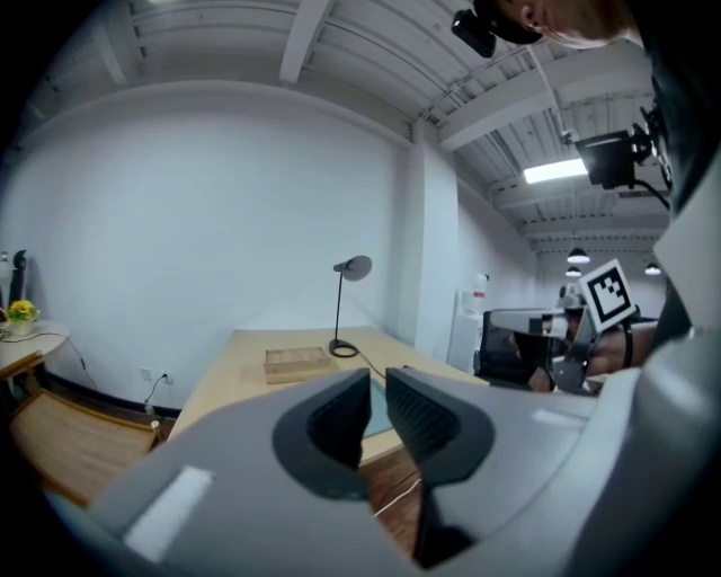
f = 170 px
the tray at (x=377, y=411) camera range:
0.43 m
point (x=339, y=161) z distance from camera:
1.14 m
range the tray at (x=377, y=411) to point (x=247, y=241):
1.08 m
